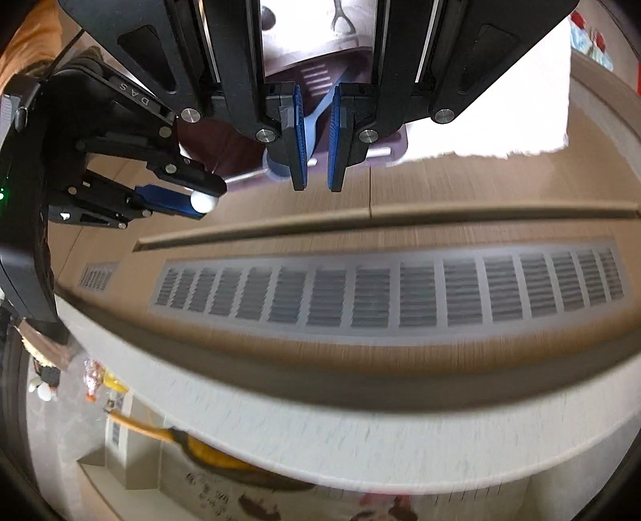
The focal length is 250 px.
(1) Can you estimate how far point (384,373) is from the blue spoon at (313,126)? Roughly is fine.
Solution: Roughly 200 mm
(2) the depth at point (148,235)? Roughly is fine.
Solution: Roughly 378 mm
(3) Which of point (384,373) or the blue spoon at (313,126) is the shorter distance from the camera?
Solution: Point (384,373)
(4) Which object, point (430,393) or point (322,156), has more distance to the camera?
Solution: Point (322,156)
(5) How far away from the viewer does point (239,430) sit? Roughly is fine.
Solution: Roughly 136 mm
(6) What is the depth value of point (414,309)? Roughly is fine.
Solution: Roughly 173 mm
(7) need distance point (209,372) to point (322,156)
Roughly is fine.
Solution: Roughly 213 mm
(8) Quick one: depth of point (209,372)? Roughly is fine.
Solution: Roughly 189 mm
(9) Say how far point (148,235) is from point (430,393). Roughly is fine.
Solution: Roughly 481 mm
